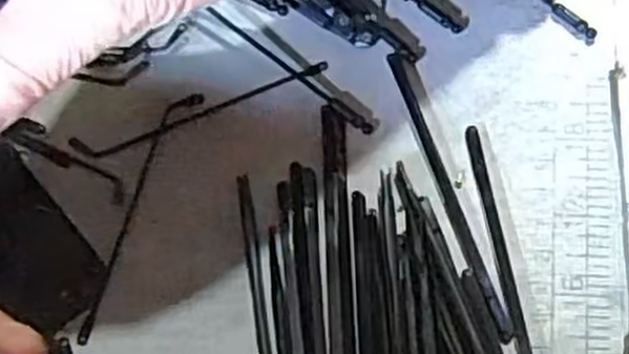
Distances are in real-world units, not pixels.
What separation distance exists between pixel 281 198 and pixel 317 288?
3.2 centimetres

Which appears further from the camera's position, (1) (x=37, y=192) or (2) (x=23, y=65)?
(1) (x=37, y=192)

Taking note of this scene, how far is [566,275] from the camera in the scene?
0.241 m

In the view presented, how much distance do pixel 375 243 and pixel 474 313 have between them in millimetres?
38

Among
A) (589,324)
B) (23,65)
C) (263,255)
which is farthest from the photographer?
(263,255)

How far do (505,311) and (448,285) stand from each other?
0.019m

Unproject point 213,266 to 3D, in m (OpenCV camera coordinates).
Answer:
(-0.031, 0.028, 0.262)

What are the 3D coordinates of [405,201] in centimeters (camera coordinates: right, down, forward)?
(2.9, 0.8, 25.7)

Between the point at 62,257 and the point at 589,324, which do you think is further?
the point at 62,257

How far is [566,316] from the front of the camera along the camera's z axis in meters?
0.237

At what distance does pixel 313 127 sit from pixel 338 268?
0.156ft

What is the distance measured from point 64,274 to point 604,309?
0.167 meters

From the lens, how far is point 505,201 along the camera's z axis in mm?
253

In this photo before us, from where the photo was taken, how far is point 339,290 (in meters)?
0.252

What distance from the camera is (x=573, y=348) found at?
234 mm

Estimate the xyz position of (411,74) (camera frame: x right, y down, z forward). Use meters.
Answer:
(0.032, -0.034, 0.272)

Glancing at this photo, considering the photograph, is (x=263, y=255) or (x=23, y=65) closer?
(x=23, y=65)

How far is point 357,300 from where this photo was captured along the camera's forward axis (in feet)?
0.820

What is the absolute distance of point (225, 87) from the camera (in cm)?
28.1

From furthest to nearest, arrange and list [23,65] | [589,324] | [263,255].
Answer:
[263,255] > [589,324] > [23,65]

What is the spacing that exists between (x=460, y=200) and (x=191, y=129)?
0.092 metres

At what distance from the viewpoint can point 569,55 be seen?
26.7 cm

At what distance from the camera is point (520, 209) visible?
251 mm
